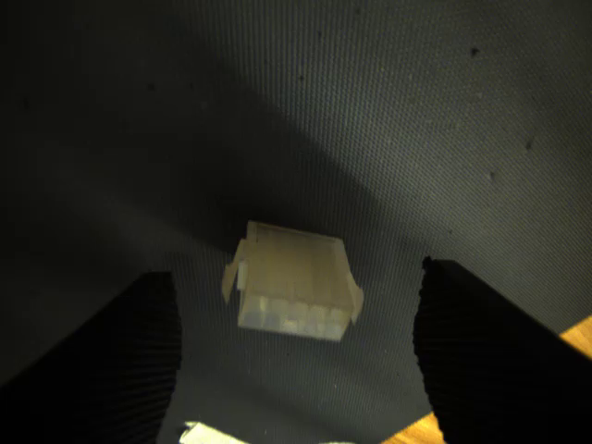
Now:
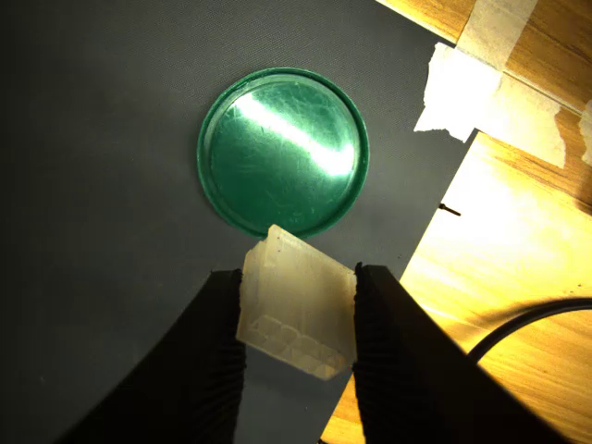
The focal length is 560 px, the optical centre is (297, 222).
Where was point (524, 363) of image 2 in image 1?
out of view
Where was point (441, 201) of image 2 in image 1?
out of view
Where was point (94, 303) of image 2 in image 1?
out of view
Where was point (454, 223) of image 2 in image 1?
out of view
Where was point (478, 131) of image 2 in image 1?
out of view
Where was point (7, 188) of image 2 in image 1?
out of view
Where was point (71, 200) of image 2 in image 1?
out of view
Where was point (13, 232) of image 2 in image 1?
out of view
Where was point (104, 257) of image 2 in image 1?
out of view
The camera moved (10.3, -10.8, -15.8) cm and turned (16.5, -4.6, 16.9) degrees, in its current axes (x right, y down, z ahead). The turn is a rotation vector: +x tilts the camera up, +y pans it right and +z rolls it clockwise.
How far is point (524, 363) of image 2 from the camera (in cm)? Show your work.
Match in image 1: out of view, so can't triangulate
Depth ≈ 33.9 cm
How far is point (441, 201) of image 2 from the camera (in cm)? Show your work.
Match in image 1: out of view, so can't triangulate
Depth ≈ 29.8 cm
